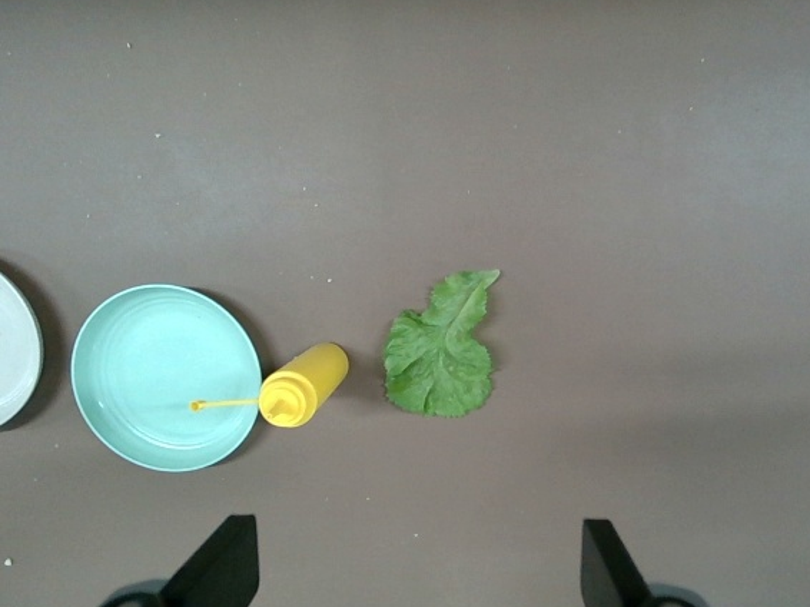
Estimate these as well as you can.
[request] If you cropped inward from the right edge of this photo, which would be cut off first, the lettuce leaf or the yellow squeeze bottle at pixel <302, 387>?
[reply] The lettuce leaf.
[request] If a crop box centered on the yellow squeeze bottle at pixel <302, 387> were slid until it was centered on the lettuce leaf, would it slide left or right?
[reply] Right.
